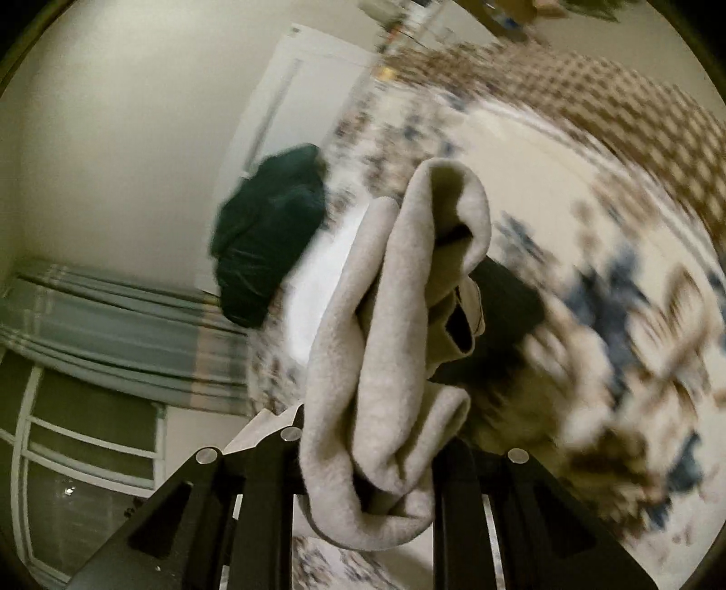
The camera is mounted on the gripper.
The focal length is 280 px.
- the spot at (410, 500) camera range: 7 centimetres
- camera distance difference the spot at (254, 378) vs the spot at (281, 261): 24 centimetres
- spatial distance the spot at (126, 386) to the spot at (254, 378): 102 centimetres
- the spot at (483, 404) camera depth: 35 centimetres
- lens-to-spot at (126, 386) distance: 136 centimetres
